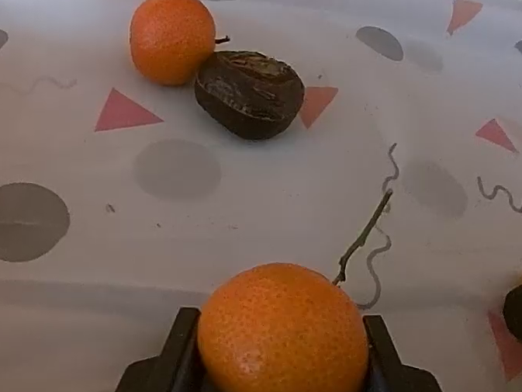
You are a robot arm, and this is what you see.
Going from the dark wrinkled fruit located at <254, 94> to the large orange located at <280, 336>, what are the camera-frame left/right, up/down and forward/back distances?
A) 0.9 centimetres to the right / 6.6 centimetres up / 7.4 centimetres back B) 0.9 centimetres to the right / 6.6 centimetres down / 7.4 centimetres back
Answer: B
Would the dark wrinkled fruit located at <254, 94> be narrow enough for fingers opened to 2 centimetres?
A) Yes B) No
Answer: B
